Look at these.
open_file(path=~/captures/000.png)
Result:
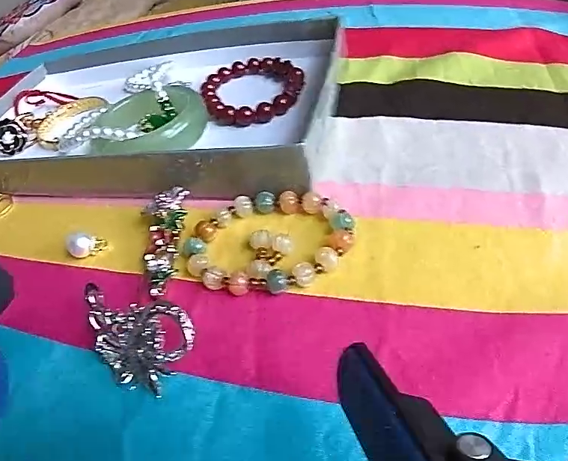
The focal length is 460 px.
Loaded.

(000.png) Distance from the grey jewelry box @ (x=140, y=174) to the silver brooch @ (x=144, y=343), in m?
About 0.096 m
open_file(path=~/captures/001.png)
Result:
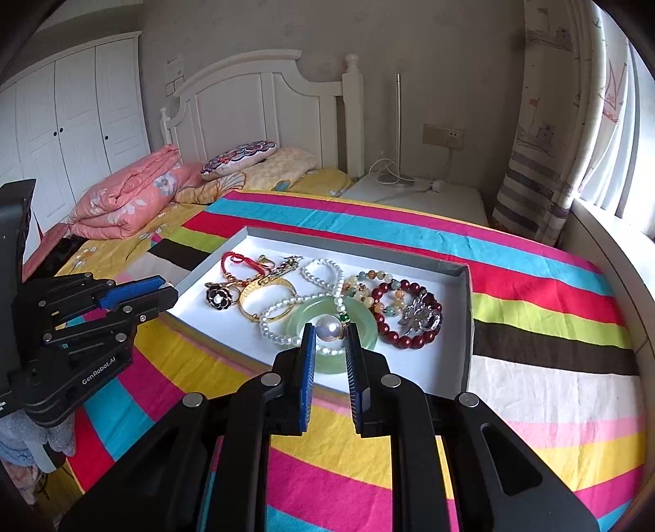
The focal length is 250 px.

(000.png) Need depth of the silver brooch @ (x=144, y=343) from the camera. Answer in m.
About 0.170 m
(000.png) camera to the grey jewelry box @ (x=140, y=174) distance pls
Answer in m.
About 0.228 m
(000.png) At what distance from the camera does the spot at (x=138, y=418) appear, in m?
About 0.149 m
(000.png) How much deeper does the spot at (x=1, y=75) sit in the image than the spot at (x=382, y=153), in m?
About 0.281 m
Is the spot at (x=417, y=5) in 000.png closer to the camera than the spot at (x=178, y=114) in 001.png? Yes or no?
Yes
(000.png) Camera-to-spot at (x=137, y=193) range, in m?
About 0.239 m
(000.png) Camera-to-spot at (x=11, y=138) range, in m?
About 0.301 m
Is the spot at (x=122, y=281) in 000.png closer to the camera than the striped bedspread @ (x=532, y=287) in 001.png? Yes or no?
Yes
